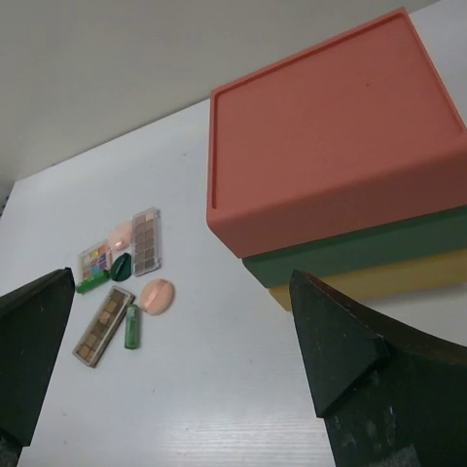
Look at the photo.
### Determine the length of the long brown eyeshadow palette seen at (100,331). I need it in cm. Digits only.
12.8

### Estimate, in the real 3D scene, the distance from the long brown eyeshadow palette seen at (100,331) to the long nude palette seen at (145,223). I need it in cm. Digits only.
20.5

